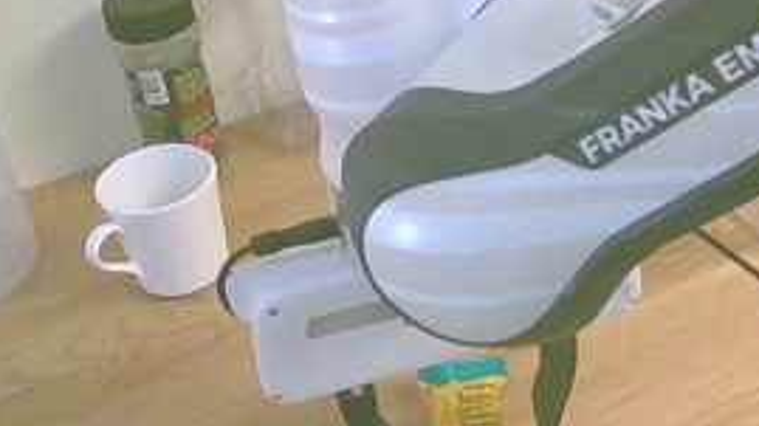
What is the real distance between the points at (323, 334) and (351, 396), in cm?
5.3
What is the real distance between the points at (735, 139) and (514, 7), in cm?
12.9
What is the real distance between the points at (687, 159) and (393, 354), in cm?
28.2
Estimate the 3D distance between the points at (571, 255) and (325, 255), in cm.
21.7
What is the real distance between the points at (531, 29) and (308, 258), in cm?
19.5
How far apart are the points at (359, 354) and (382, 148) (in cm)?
22.0
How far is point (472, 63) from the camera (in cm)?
37.2
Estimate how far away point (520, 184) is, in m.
0.330
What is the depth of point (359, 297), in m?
0.531
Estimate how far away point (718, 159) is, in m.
0.306
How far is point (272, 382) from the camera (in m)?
0.548
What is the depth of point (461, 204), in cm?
33.9
